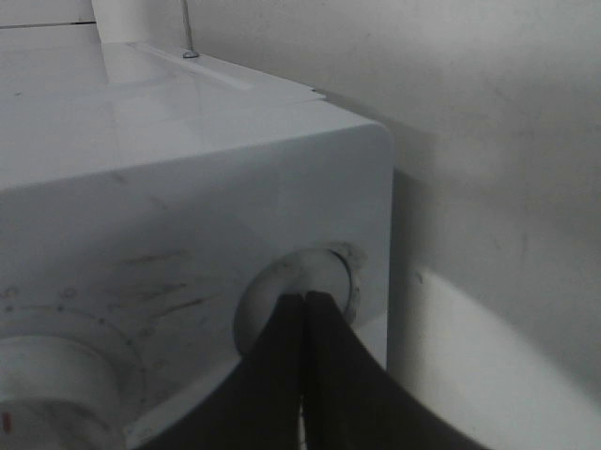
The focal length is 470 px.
the point at (104, 152) depth value	9.6 cm
nearest pick (the point at (330, 405), the point at (275, 328))	The point at (330, 405)
direct distance the point at (104, 152)–the point at (275, 328)	5.0 cm
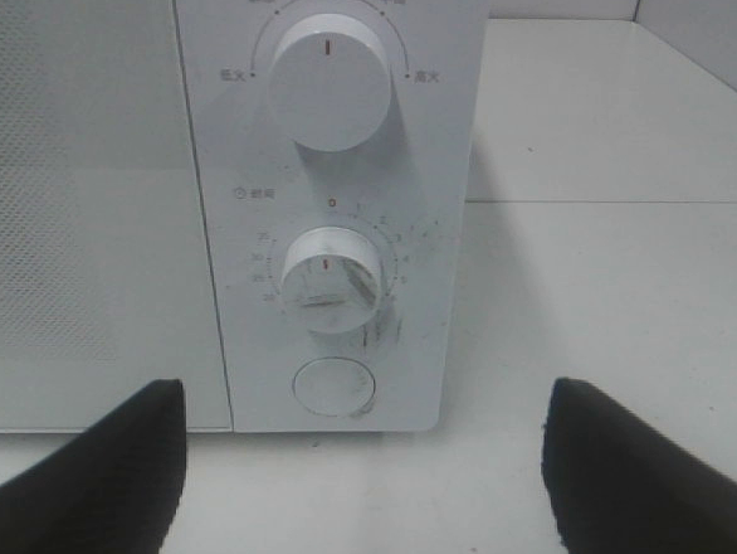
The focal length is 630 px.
the point at (16, 243) depth value	23.2 cm
nearest pick (the point at (506, 151), the point at (459, 29))	The point at (459, 29)
direct distance the point at (16, 243)–the point at (697, 416)	32.3 cm
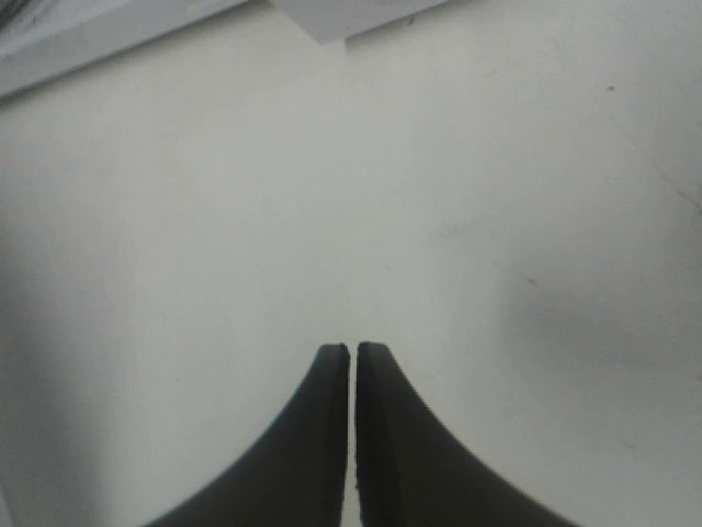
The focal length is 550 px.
the point at (577, 203) depth value	20.4 cm
nearest pick (the point at (85, 257), the point at (533, 337))	The point at (533, 337)
direct distance the point at (330, 234)–the point at (306, 275)	2.1 cm
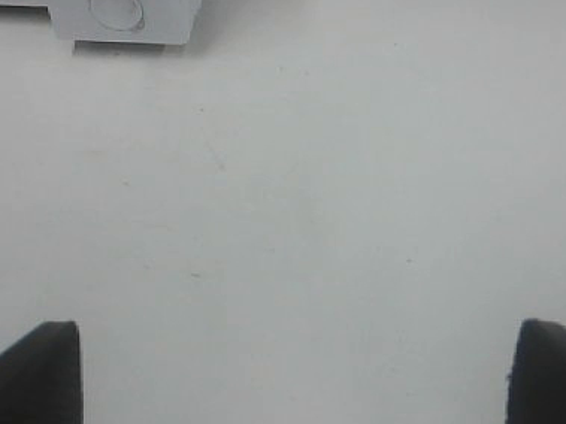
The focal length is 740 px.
the point at (8, 285) depth value	42.0 cm
direct distance the point at (5, 321)–the point at (147, 142)	14.2 cm
